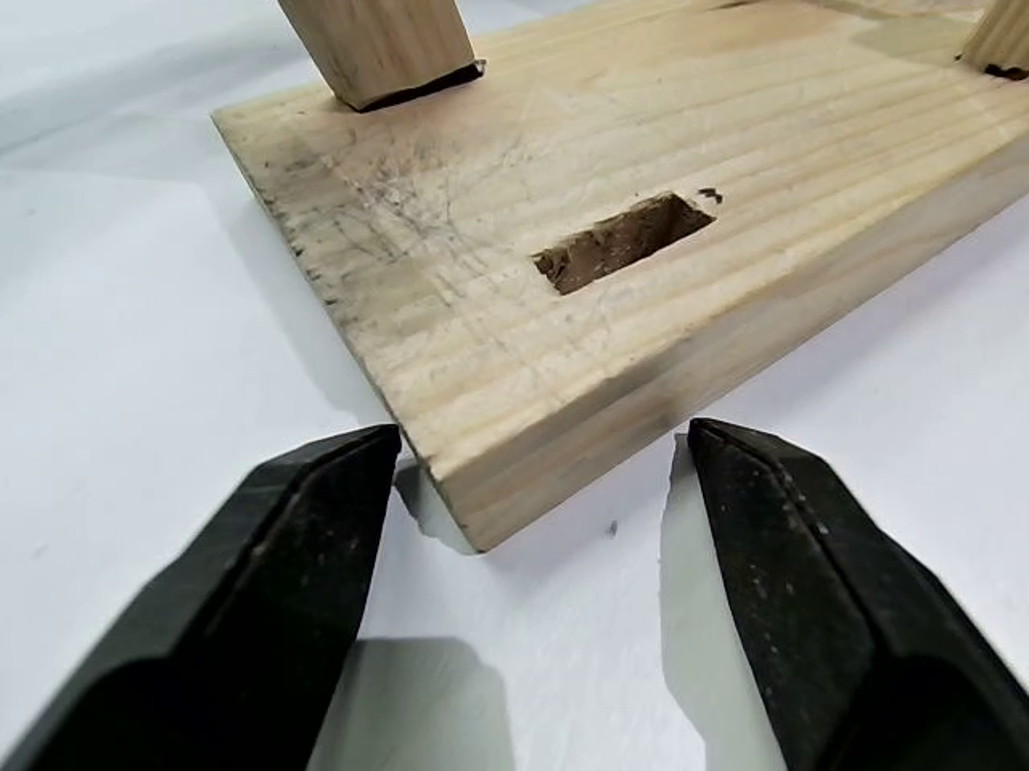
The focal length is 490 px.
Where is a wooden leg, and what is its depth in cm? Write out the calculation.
Location: (377, 48)
Edge pixels: (311, 54), (473, 54)
Span in the image = 473 − 311 = 162 px
Actual span ≈ 4.6 cm
Depth = focal length × actual span / span in the image = 490 × 4.6 / 162 = 13.9 cm
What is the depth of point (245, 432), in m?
0.115
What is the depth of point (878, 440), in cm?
11.1
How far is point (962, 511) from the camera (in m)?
0.100
